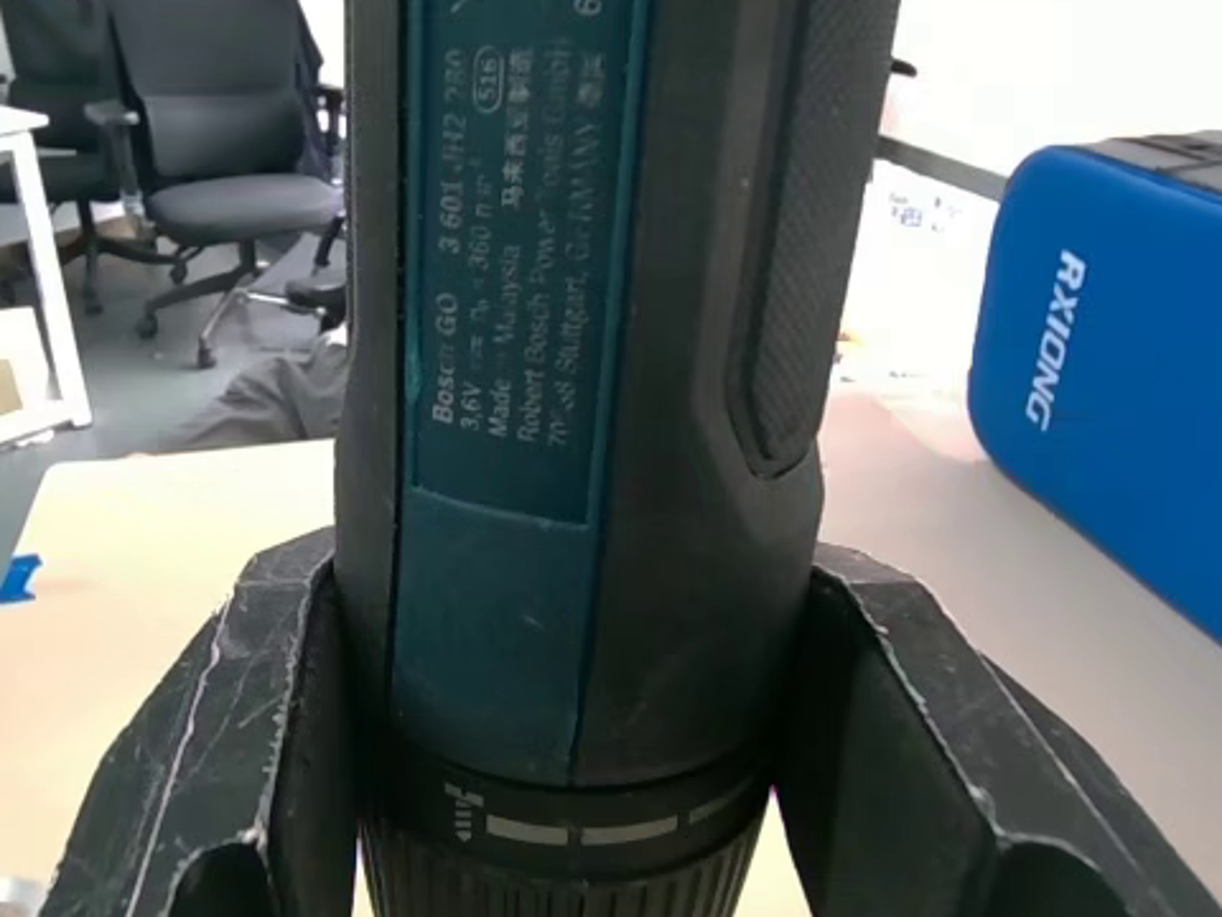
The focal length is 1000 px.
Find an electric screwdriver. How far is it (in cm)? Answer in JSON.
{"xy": [622, 57], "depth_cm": 5.5}
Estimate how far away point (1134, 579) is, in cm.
50.7
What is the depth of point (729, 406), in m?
0.061
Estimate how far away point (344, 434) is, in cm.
7.0
